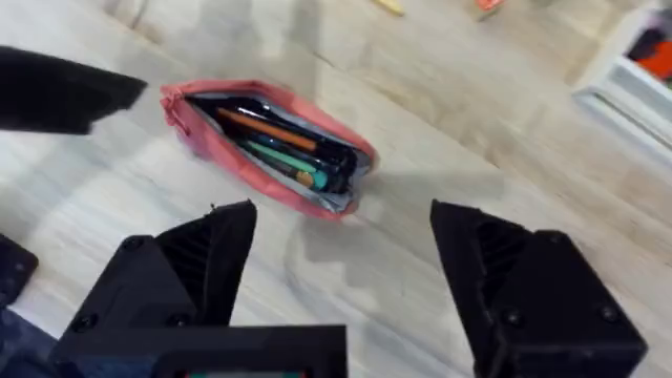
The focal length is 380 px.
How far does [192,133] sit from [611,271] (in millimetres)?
483

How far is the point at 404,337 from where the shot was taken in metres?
0.447

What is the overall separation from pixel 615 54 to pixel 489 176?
178 millimetres

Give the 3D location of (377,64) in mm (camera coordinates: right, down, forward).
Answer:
(43, -138, 445)

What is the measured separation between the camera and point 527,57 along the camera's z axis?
0.442 metres

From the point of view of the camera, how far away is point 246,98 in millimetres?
401

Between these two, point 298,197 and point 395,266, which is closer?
point 298,197

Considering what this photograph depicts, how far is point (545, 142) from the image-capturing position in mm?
441

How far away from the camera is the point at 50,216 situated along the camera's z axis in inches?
17.88

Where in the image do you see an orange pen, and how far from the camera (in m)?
(268, 129), 0.413 m

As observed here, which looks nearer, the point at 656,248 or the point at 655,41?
the point at 655,41

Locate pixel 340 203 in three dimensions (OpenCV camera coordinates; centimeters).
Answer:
(0.0, 2.0, 38.7)

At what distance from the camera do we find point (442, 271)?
0.445 m

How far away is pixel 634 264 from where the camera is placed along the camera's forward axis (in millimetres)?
439

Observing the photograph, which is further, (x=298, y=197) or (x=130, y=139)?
(x=130, y=139)

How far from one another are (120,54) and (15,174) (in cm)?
19.0

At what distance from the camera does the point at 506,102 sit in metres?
0.442

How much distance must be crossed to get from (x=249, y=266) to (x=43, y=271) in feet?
0.806
